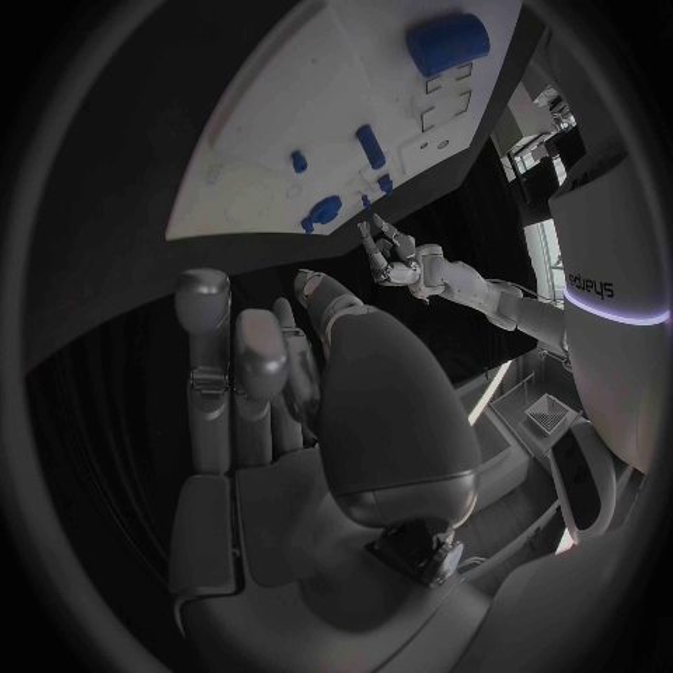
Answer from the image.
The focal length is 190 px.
Measure the straight-line distance from the spot at pixel 296,225 to the spot at pixel 370,187. Answer in millimetres.
147 millimetres
Could you estimate how far the spot at pixel 370,187 is from the camera? Answer in millimetres.
300 millimetres
What's the 3D distance the spot at pixel 275,251 to the spot at pixel 285,164? Answer in millimetres.
259 millimetres
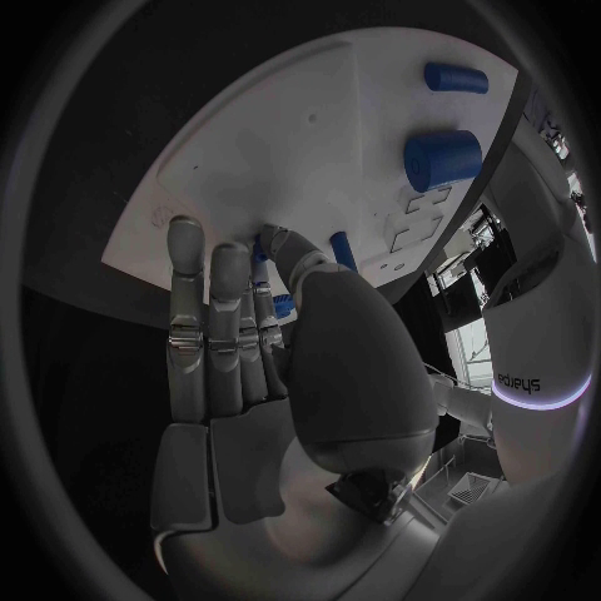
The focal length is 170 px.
Measure the straight-line distance from the spot at pixel 268,197 to the spot at pixel 351,120. Answer in millimetres.
58 millimetres
Could you estimate how far the spot at pixel 431,314 is from the camera? Answer in millimetres.
1183 millimetres
What's the 3D distance the spot at pixel 168,142 to the spot at pixel 431,314? Answer in millimetres.
1678 millimetres
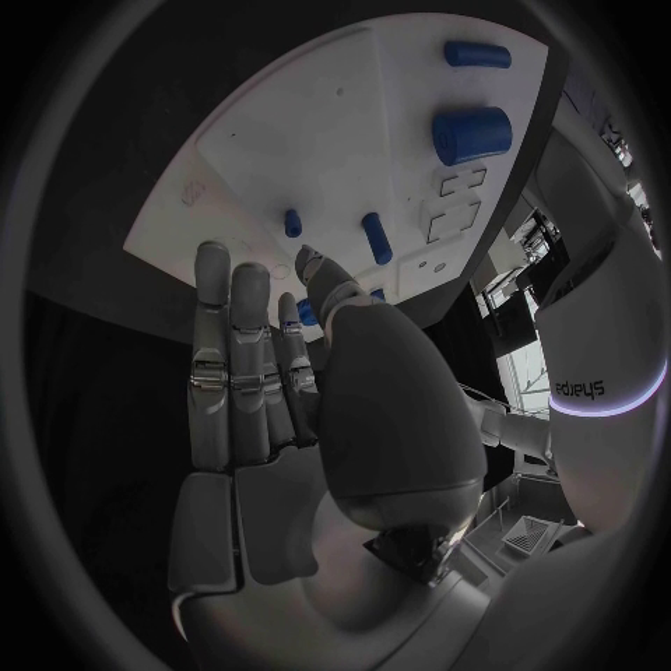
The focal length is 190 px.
Measure the straight-line distance from the spot at pixel 445,340 to the spot at pixel 225,162. Answer in millimetres.
1563 millimetres
Could you estimate how far the spot at pixel 445,340 is from the camera? Answer in millimetres.
1315 millimetres
What's the 3D distance the spot at pixel 491,347 to the spot at pixel 220,200? Answer in millimetres.
1682 millimetres
